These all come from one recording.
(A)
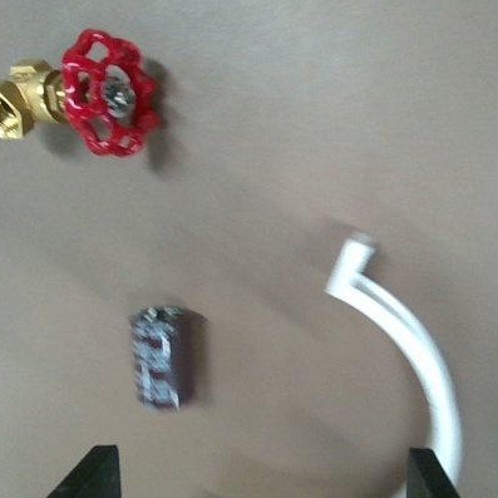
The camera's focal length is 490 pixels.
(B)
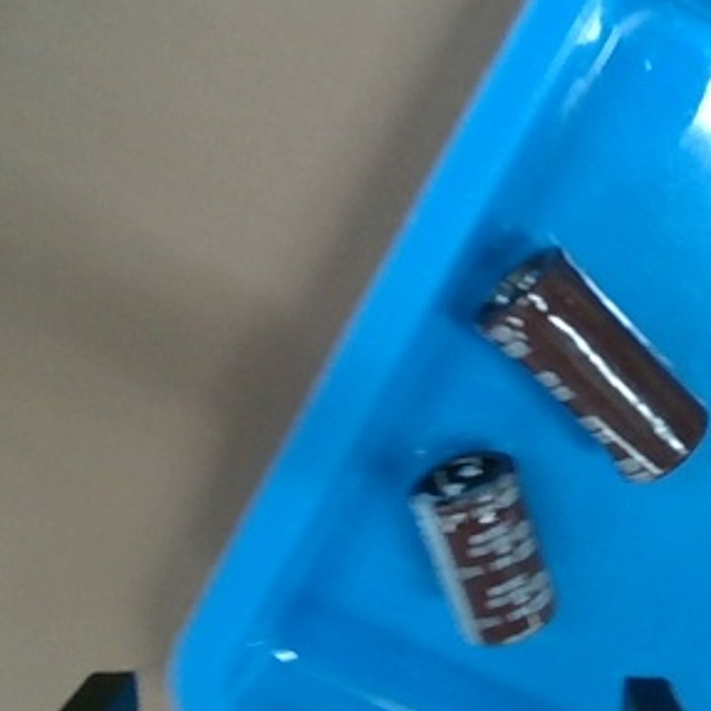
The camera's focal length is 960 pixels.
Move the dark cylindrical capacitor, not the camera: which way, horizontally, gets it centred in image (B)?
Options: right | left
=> left
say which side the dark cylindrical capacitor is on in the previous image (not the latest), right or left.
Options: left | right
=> left
